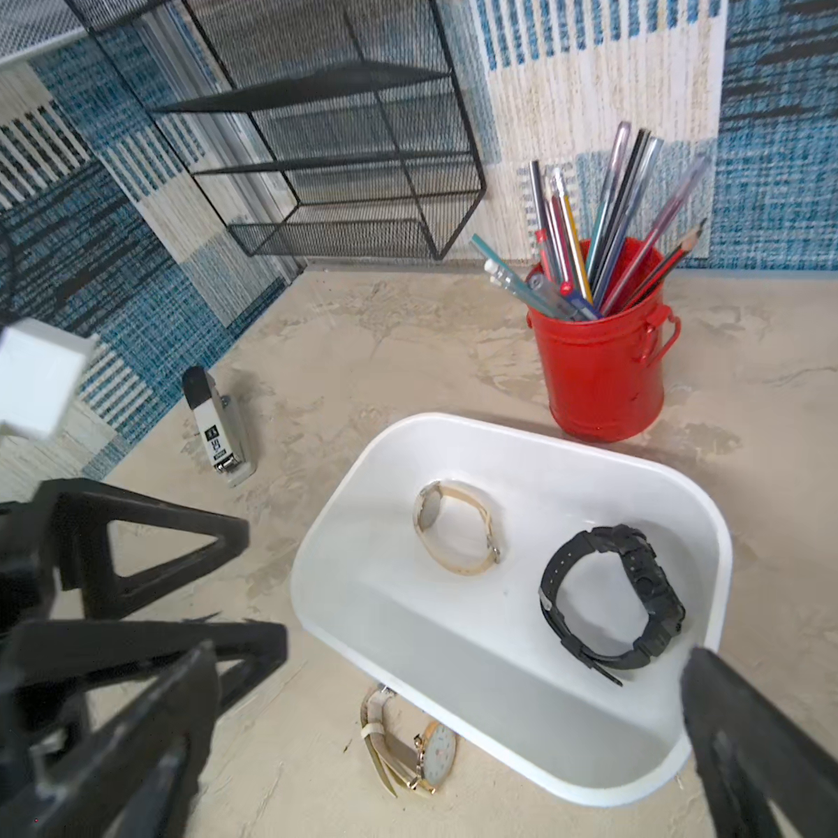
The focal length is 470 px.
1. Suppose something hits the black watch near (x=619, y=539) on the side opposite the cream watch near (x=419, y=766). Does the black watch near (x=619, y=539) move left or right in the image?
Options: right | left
left
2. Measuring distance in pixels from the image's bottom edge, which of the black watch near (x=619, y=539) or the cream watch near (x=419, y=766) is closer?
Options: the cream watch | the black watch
the cream watch
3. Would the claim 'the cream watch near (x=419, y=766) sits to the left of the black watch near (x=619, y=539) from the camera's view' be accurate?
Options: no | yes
yes
